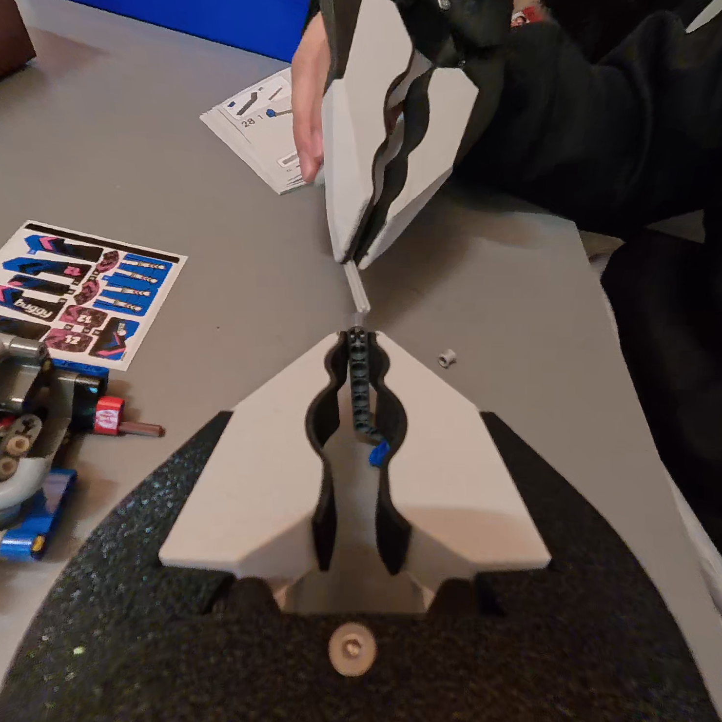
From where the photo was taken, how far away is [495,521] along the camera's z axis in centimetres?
7.0

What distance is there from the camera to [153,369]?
0.592 feet

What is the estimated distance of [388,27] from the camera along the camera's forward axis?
16.1 cm

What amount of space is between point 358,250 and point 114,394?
12.3 cm

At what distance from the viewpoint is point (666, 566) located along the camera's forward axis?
177 millimetres

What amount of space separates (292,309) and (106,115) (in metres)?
0.212

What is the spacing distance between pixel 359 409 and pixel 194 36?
424 millimetres

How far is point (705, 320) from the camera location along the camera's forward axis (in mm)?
277

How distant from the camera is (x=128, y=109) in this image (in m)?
0.292

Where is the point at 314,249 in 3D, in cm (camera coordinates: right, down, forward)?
(-3.0, -6.9, 25.0)

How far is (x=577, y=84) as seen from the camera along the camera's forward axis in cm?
28.1

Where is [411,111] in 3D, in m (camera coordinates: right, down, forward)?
(0.022, -0.109, 0.179)

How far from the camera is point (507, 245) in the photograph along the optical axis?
294mm

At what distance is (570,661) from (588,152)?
0.337 meters

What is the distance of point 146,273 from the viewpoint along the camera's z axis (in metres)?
0.211

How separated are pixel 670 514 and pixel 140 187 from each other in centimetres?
34.8

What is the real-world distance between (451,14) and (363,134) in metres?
0.071

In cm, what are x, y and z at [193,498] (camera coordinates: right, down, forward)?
(-3.2, 2.6, 7.3)
